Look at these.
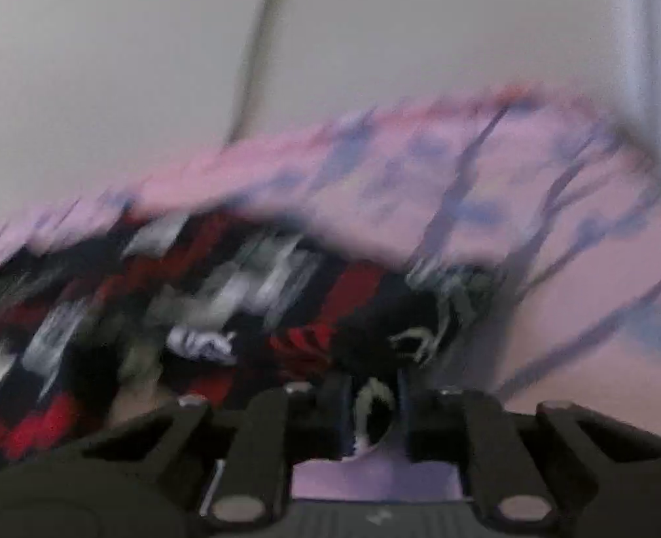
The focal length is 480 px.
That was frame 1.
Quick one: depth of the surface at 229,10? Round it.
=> It's roughly 40cm from the lens.
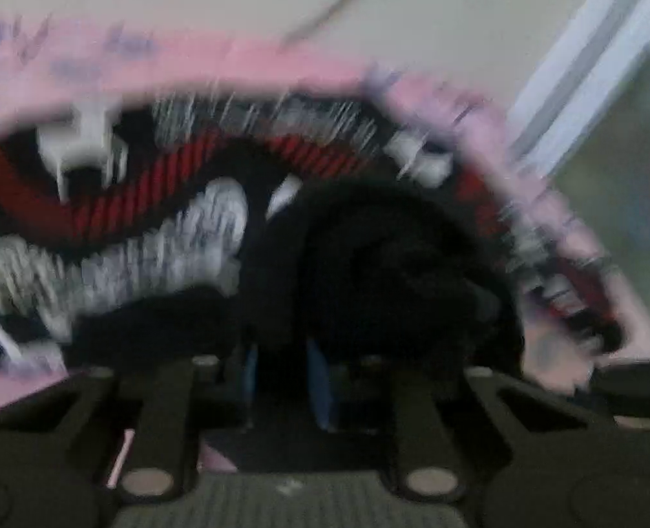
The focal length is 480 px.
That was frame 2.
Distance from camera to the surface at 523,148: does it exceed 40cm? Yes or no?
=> yes
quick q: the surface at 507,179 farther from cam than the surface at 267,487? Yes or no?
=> yes
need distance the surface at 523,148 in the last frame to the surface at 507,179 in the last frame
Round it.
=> Roughly 20cm in a straight line.
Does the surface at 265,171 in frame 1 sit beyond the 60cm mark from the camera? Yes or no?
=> no
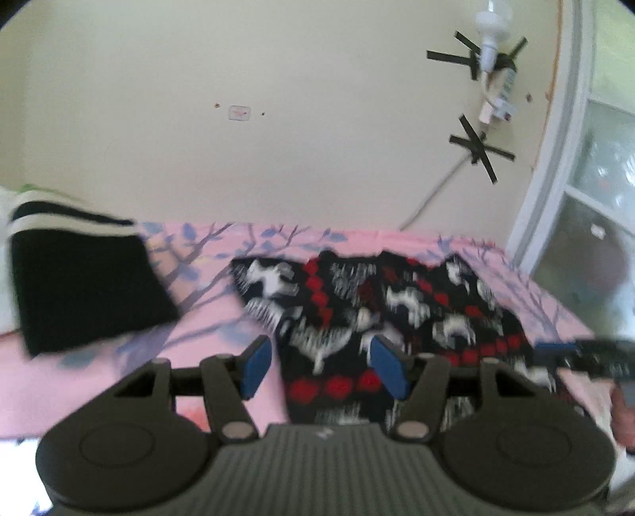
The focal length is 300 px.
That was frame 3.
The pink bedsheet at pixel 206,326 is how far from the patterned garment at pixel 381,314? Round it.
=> My estimate is 20cm.
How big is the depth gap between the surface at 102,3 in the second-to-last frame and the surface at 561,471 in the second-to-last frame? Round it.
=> 29cm farther.
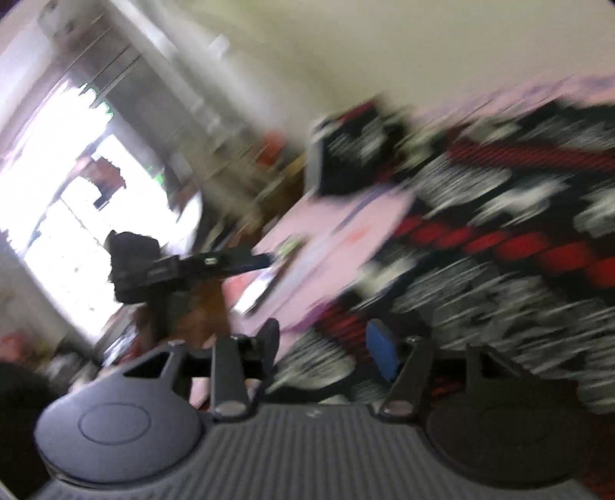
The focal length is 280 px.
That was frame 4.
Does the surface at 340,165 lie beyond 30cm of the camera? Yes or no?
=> yes
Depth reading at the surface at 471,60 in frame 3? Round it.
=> 44cm.
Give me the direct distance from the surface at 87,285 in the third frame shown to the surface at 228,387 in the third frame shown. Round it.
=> Just about 26cm.
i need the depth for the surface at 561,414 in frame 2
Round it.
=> 7cm.
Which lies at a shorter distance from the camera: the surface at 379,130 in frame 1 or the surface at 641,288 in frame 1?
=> Should be the surface at 641,288 in frame 1.
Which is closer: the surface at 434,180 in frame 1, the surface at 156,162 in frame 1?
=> Pretty sure it's the surface at 434,180 in frame 1.
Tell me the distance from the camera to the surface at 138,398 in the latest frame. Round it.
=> It's roughly 5cm from the lens.
